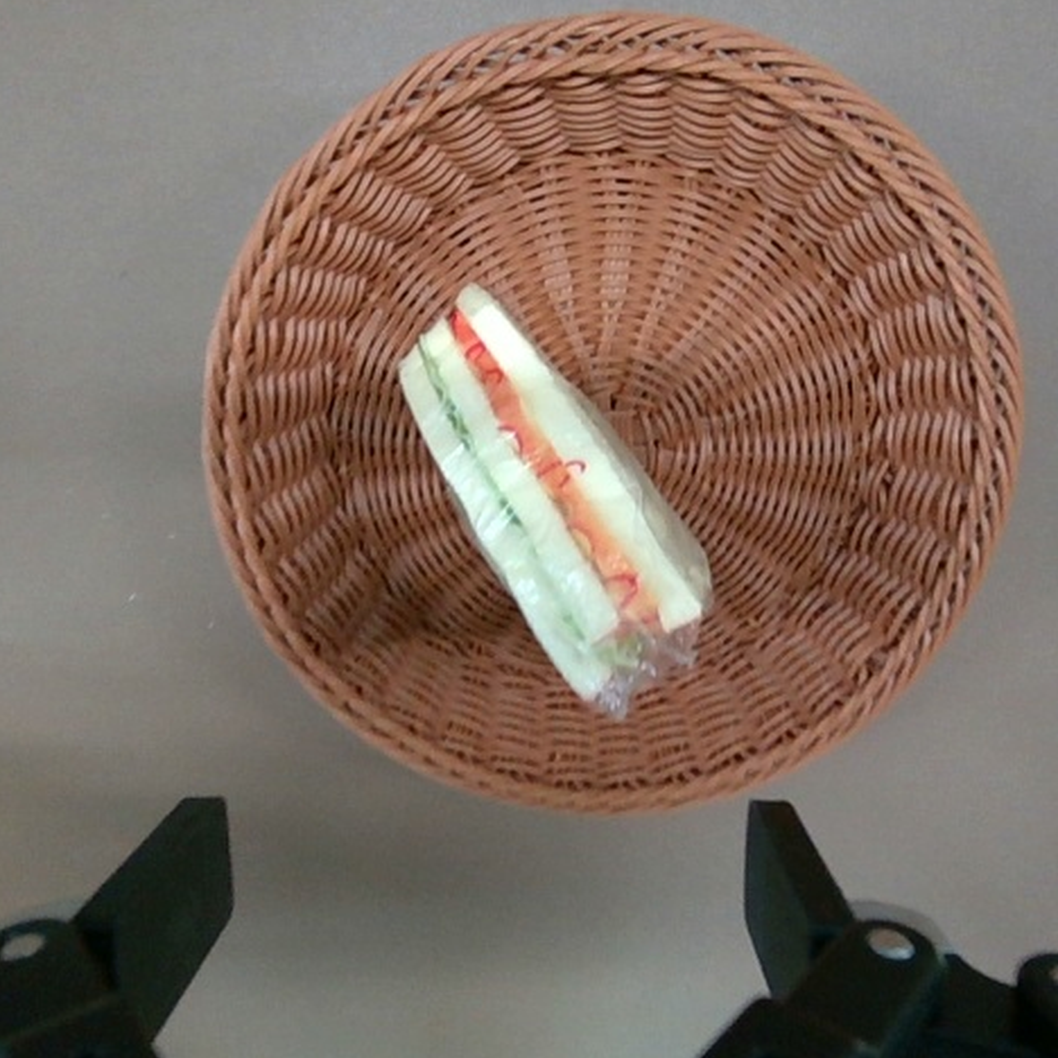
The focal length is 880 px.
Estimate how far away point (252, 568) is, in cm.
32.4
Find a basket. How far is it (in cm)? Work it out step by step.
Position in the image: (826, 295)
Endpoints: (204, 413), (1020, 413)
Size in pixels = 1020 − 204 = 816 px
Physical size ≈ 28.4 cm
Distance from the camera = focal length × physical size / size in pixels = 880 × 28.4 / 816 = 30.6 cm
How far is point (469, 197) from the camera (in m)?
0.324
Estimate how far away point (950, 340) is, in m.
0.306
